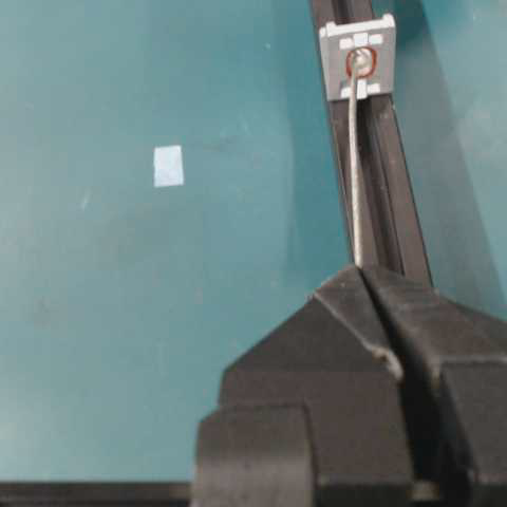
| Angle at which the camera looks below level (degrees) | 60 deg |
